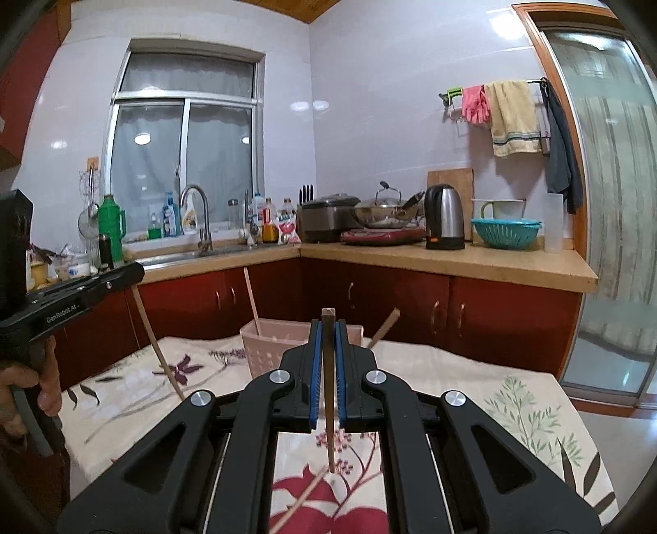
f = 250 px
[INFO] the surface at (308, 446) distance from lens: 11.7 inches
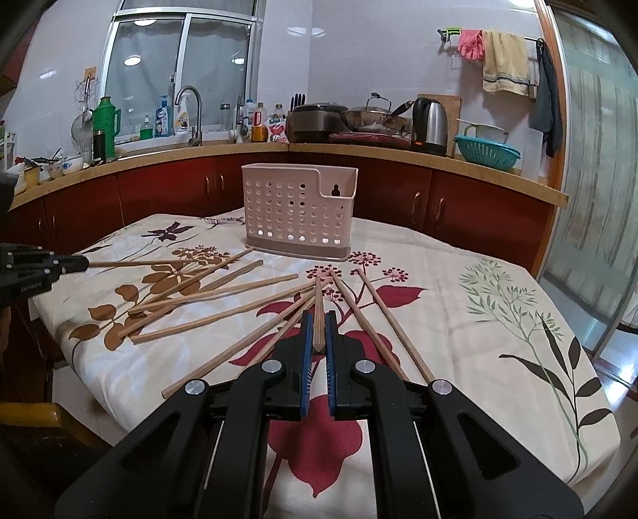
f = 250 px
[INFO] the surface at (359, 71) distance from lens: 49.4 inches
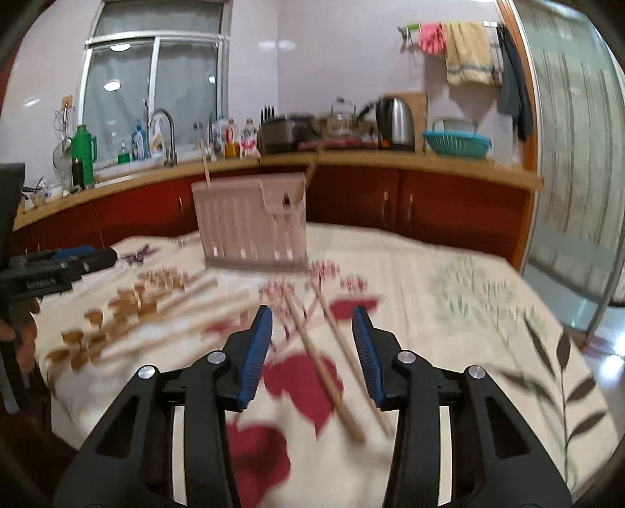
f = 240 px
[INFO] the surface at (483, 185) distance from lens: 19.0 inches
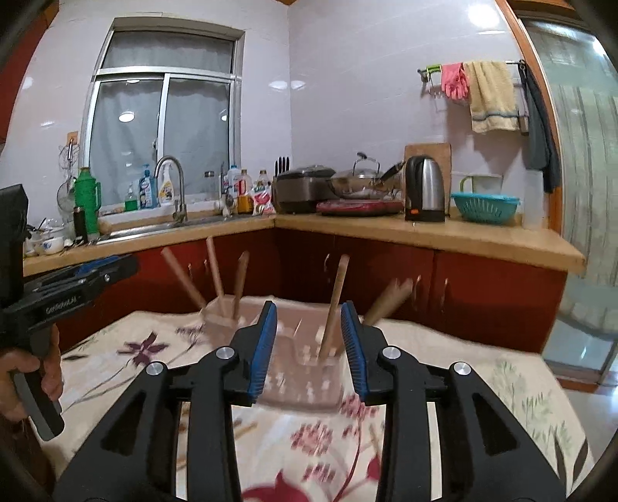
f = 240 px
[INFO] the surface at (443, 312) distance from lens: 22.2 inches
